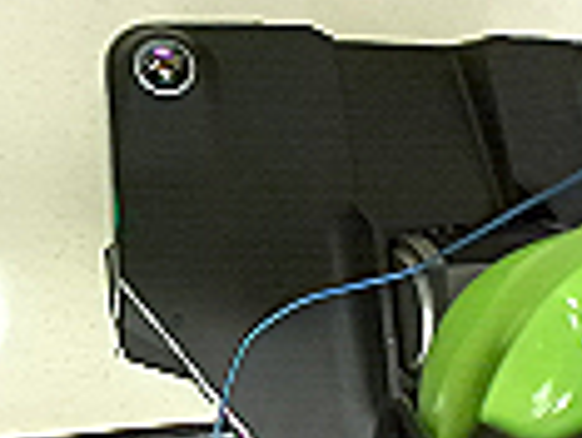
| the point at (295, 57) range from camera (millimetres) | 465 |
| the point at (191, 316) depth value (millimetres) | 393 |
| the point at (325, 360) depth (millimetres) | 392 |
| the point at (415, 57) z distance from camera (millimetres) | 547 |
